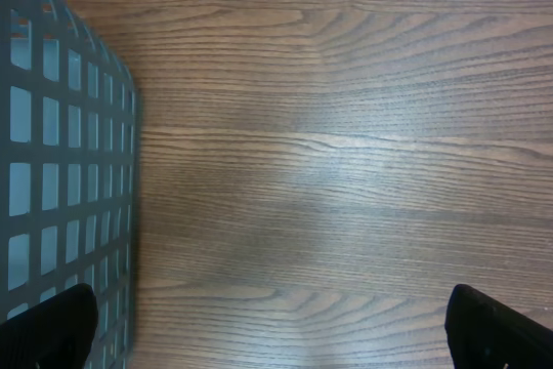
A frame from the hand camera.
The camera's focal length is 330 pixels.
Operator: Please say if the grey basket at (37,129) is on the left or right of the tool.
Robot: left
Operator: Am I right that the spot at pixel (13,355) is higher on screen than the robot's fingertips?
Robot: Nope
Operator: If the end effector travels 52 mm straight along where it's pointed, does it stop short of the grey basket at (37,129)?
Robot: Yep
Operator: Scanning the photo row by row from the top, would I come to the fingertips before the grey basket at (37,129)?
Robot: Nope
